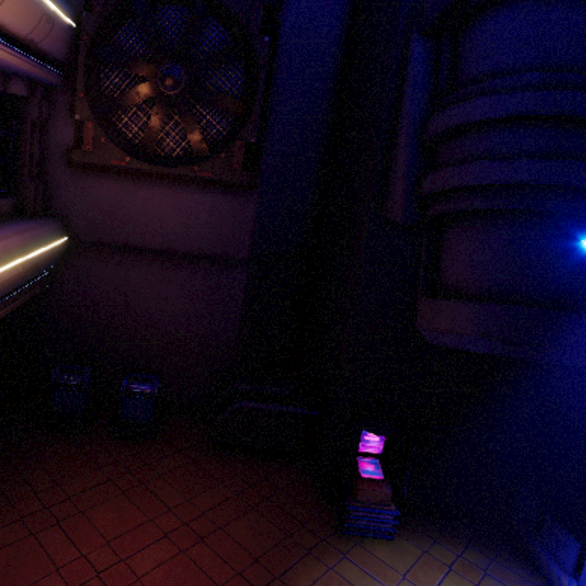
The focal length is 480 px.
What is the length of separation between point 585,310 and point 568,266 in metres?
0.67

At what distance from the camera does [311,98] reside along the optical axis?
12.2m

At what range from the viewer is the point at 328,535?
9517 millimetres

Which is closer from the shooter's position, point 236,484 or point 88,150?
point 88,150

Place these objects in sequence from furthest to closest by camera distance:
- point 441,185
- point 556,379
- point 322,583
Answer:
point 556,379, point 322,583, point 441,185

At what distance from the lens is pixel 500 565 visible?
983 cm

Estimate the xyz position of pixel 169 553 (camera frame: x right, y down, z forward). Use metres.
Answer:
(-2.10, 4.27, 8.23)

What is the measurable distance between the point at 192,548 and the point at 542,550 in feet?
20.6

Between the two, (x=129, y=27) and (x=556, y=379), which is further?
(x=556, y=379)

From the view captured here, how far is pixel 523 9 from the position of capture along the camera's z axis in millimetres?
7388

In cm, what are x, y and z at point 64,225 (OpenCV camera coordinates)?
(-547, -161, 1073)

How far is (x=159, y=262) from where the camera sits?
11.4 m

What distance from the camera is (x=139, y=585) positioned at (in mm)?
7528

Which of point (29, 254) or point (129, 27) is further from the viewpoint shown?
point (129, 27)

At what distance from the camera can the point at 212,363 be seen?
12321 millimetres

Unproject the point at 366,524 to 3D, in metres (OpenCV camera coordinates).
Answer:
(1.24, 4.19, 9.64)

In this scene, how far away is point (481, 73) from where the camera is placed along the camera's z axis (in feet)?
25.3

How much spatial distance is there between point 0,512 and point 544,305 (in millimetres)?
9263

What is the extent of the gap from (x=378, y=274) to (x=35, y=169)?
25.9ft

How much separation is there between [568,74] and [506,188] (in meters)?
1.75

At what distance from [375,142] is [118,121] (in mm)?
5547

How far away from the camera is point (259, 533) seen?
914 cm

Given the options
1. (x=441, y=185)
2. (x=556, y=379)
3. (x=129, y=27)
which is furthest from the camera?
(x=556, y=379)
